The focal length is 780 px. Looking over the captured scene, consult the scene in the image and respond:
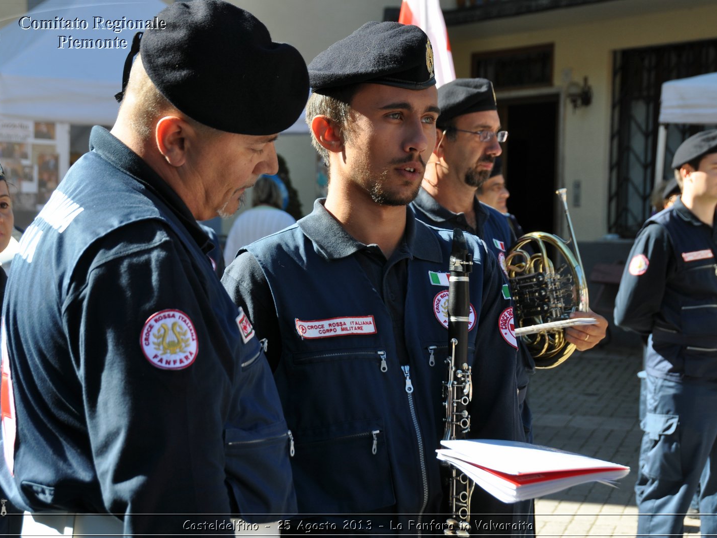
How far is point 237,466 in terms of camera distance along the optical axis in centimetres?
150

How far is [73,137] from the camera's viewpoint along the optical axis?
836 centimetres

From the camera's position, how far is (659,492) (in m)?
4.67

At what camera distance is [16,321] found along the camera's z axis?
1460 mm

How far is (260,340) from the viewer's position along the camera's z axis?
1967 millimetres

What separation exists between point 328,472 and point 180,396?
74 cm

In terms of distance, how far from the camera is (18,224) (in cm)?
689

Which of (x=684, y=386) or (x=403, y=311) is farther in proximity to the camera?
(x=684, y=386)

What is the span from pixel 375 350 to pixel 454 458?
1.17 ft

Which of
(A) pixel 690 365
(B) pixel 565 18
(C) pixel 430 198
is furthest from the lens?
(B) pixel 565 18

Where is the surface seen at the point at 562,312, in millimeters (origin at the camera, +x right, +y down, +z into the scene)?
(882, 186, 3373)

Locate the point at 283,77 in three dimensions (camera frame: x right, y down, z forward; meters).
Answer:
(-0.15, -0.38, 1.57)

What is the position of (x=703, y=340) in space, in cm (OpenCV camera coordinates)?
(204, 42, 462)

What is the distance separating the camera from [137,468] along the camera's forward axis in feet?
4.22

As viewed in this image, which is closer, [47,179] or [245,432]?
[245,432]

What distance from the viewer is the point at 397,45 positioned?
2133 mm

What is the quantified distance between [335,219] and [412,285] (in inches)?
11.5

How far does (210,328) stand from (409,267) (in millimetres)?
890

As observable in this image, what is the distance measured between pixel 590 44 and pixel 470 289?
10604 millimetres

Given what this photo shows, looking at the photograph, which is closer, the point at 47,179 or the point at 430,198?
the point at 430,198

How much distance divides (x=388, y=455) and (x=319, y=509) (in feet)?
0.71

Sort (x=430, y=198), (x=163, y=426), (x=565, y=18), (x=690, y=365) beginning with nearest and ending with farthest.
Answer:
(x=163, y=426) < (x=430, y=198) < (x=690, y=365) < (x=565, y=18)

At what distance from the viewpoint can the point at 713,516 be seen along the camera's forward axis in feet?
15.7
